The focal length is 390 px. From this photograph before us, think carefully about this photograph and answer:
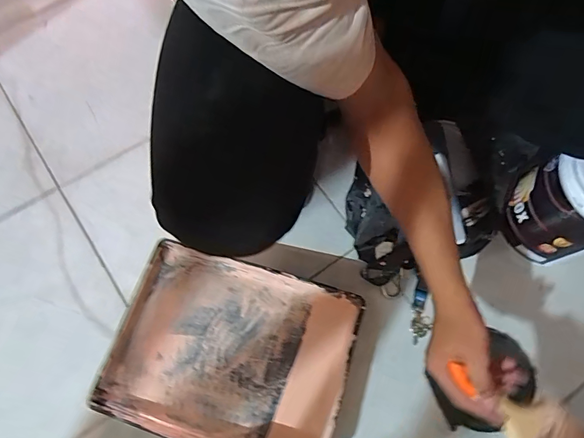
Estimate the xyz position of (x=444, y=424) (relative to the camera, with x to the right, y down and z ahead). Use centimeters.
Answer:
(23.8, 32.3, 59.8)

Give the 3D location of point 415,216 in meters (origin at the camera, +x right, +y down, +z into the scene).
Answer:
(0.145, -0.001, 0.467)

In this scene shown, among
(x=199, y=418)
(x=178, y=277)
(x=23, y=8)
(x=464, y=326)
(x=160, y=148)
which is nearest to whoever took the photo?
(x=160, y=148)

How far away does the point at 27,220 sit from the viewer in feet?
2.193

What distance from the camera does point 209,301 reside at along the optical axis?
0.625m

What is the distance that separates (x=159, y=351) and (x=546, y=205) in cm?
65.0

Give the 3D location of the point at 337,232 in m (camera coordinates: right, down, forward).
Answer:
(0.081, 0.026, 0.700)

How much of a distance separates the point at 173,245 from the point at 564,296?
2.257 feet

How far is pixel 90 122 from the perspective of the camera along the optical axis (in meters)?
0.760

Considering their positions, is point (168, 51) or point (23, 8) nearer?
point (168, 51)

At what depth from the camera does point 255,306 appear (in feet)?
2.062

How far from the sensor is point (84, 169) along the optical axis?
72.0 cm

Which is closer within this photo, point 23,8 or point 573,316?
point 573,316

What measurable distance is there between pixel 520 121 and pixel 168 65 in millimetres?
510

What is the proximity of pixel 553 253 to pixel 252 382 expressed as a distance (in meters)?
0.534

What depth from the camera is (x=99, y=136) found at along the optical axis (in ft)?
2.462

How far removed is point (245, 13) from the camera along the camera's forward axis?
0.861ft

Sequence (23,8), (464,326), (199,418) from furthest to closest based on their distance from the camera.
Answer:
(23,8)
(199,418)
(464,326)

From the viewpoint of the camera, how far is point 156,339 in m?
0.595

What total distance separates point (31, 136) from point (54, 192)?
134 mm

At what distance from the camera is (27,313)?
649 millimetres

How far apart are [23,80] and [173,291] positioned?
532 mm

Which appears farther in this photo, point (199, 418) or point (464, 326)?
point (199, 418)
